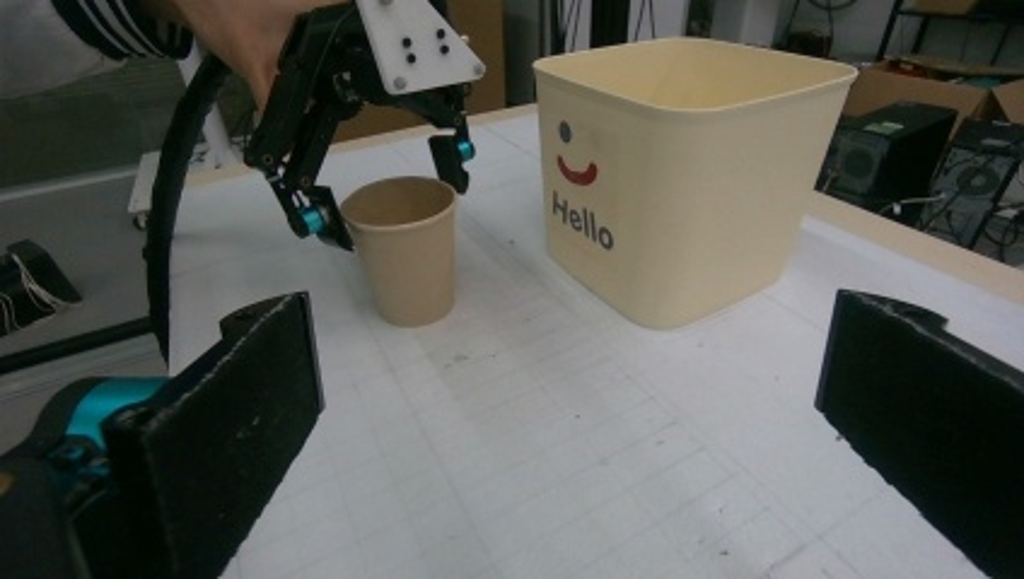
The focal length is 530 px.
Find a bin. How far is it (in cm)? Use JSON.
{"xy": [689, 170], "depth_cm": 27.5}
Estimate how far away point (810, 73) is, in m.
0.334
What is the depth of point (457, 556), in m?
0.223
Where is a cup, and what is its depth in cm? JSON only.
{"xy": [411, 247], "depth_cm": 31.4}
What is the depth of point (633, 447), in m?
0.265
